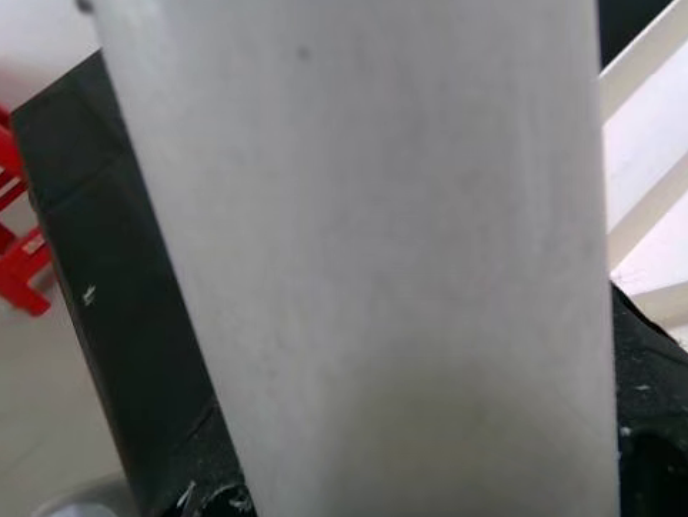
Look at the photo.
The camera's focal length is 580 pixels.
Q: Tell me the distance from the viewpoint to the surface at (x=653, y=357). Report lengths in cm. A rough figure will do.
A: About 7 cm
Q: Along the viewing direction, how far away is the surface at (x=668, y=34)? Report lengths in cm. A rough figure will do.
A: About 29 cm
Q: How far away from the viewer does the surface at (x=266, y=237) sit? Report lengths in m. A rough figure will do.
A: About 0.05 m
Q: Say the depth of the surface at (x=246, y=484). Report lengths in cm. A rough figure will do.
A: About 6 cm
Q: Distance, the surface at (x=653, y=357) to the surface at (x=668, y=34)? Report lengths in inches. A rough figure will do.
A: About 11 in
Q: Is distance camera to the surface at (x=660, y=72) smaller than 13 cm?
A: No
